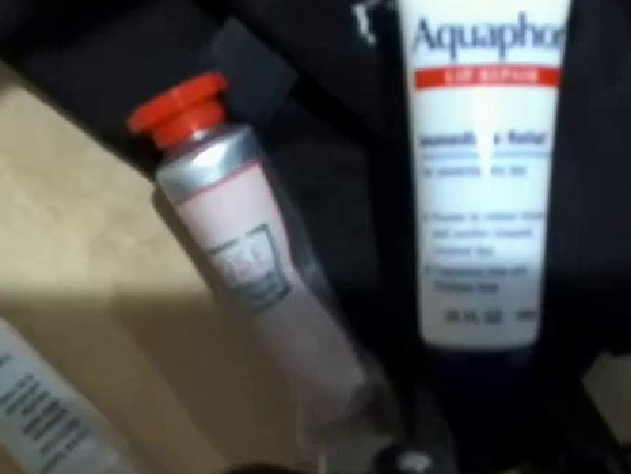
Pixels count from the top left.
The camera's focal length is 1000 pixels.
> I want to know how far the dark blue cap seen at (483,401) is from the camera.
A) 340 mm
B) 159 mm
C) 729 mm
B) 159 mm
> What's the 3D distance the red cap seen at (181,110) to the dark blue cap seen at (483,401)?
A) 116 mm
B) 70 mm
B) 70 mm
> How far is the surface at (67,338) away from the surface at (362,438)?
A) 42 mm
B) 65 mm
B) 65 mm
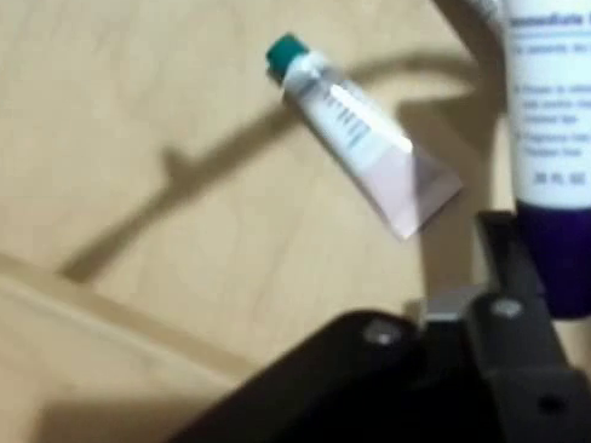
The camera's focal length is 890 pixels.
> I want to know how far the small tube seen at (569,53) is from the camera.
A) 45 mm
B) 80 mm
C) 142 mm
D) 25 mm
C) 142 mm
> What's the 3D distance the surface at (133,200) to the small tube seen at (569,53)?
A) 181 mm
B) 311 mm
A) 181 mm
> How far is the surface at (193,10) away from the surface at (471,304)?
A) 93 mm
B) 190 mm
B) 190 mm
